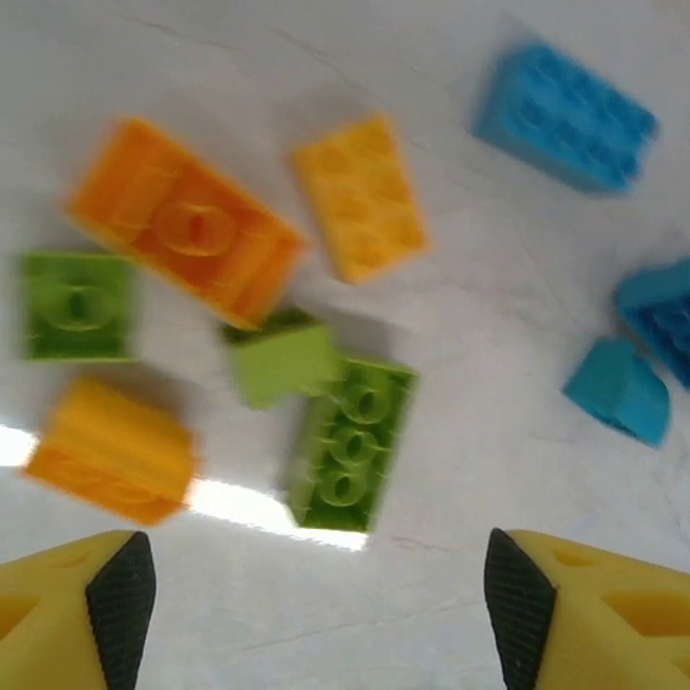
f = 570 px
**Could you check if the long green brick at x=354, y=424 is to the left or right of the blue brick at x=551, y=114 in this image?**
Left.

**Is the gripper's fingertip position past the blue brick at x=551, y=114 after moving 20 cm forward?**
Yes.

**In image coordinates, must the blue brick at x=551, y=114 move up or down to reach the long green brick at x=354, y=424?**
Down.

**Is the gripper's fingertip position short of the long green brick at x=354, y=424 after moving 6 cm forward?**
Yes.

